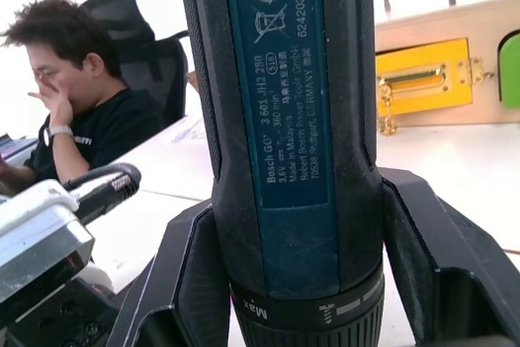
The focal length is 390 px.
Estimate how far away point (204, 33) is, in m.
0.07
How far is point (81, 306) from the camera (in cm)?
15.2
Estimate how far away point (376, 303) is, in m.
0.09
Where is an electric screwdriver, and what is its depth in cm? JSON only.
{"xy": [280, 11], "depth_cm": 6.2}
